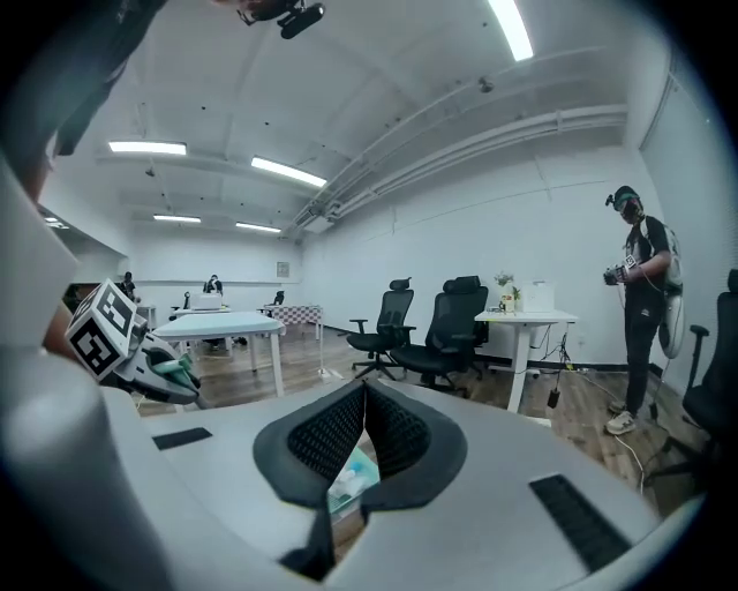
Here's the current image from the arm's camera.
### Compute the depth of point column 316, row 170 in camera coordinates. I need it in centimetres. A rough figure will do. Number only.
309

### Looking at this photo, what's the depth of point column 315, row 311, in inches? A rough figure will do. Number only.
139

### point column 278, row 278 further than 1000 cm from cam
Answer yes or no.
No

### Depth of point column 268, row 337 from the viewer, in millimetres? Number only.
3592

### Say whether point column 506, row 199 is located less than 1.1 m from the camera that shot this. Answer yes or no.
No

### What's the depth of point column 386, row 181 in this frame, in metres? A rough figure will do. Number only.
2.47

